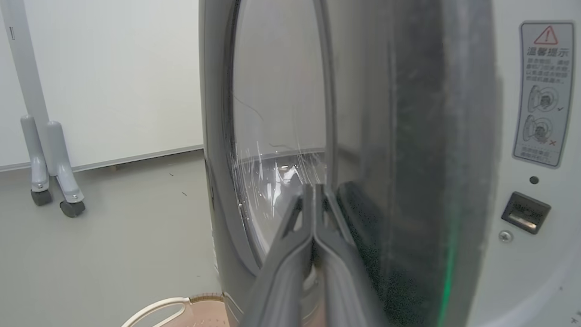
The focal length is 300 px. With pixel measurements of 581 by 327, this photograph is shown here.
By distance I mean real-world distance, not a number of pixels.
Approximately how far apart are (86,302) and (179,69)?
0.75m

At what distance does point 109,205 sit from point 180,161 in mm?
382

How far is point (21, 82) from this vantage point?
0.85 meters

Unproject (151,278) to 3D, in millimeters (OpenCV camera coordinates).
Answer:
(-299, 248, 619)

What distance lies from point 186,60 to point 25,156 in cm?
58.9

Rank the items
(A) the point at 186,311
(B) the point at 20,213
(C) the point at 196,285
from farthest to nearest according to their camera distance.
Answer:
(B) the point at 20,213 → (C) the point at 196,285 → (A) the point at 186,311

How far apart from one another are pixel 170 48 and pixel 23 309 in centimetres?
80.4

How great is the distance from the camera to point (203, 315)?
41.0 centimetres

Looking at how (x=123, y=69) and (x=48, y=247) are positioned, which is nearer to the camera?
(x=48, y=247)

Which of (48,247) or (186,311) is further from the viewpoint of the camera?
(48,247)

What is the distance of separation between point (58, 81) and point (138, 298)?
695 mm

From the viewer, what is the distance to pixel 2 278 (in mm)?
602

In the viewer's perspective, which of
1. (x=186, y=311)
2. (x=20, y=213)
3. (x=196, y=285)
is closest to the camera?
(x=186, y=311)

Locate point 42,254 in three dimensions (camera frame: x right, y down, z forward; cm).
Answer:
(-58.5, 21.4, 67.8)

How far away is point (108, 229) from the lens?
0.78 metres

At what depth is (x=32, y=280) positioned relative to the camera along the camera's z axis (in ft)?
1.98

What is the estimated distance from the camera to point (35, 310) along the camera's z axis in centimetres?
53.0

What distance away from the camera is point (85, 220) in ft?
2.69

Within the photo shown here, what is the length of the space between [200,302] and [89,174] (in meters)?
0.96

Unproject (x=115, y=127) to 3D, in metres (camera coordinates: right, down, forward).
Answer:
(-0.560, -0.115, 0.968)

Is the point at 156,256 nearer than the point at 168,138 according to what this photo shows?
Yes

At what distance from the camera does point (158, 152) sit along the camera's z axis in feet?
3.44

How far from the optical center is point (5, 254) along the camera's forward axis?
2.208ft
